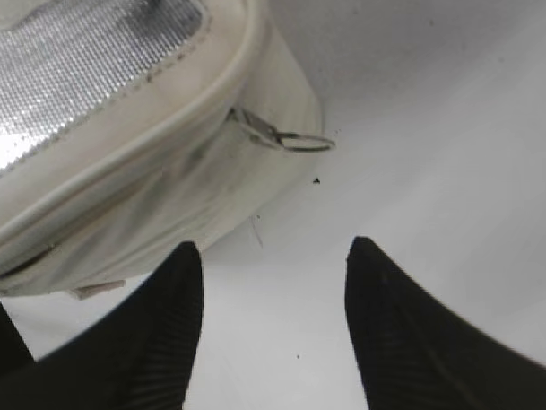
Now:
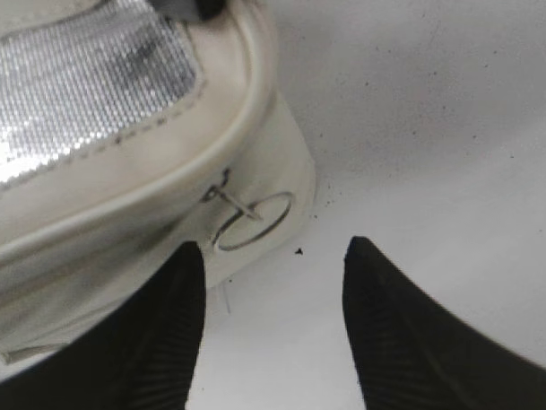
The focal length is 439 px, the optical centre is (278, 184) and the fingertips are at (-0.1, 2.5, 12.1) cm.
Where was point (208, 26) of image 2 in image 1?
out of view
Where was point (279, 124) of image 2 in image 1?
[278, 53]
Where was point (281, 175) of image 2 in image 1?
[290, 107]
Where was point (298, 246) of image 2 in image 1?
[314, 176]
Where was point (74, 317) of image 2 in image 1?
[137, 245]
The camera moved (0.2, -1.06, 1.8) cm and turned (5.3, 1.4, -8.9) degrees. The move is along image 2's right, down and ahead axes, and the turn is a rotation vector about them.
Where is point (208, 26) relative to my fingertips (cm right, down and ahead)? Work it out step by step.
In image 1: out of view, so can't triangulate
Depth ≈ 10.1 cm
Right of the camera = (x - centre x) · depth / focal length = (208 - 278) · 10.1 / 439 = -1.6 cm
Down from the camera = (y - centre y) · depth / focal length = (26 - 184) · 10.1 / 439 = -3.6 cm
From the fingertips = (right, down, depth) - fingertips = (-1.6, -3.6, 10.1) - (-0.1, 2.5, 12.1) = (-1.5, -6.1, -2.0) cm
Would closing now pinch that exact spot? no
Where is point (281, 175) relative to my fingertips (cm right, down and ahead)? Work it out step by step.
In image 1: (290, 107)
Lens distortion: small
Corrected for the turn = (290, 107) rotated by (-5.3, -1.4, 8.9) degrees = (288, 150)
Disparity in y = 150 - 175 = -25 px
Pixels from centre = 150 - 184 = -34 px
Depth = (focal length · move down - pixels from centre · move ahead) / disparity = (439 · (-1.06) - (-34) · 1.8) / (-25) = (-465.34 - (-61.2)) / (-25) = -404.14 / (-25) = 16.2 cm
Right of the camera = (x - centre x) · depth / focal length = (281 - 278) · 16.2 / 439 = 0.1 cm
Down from the camera = (y - centre y) · depth / focal length = (175 - 184) · 16.2 / 439 = -0.3 cm
From the fingertips = (right, down, depth) - fingertips = (0.1, -0.3, 16.2) - (-0.1, 2.5, 12.1) = (0.2, -2.8, 4.1) cm
Would closing now pinch that exact spot? no
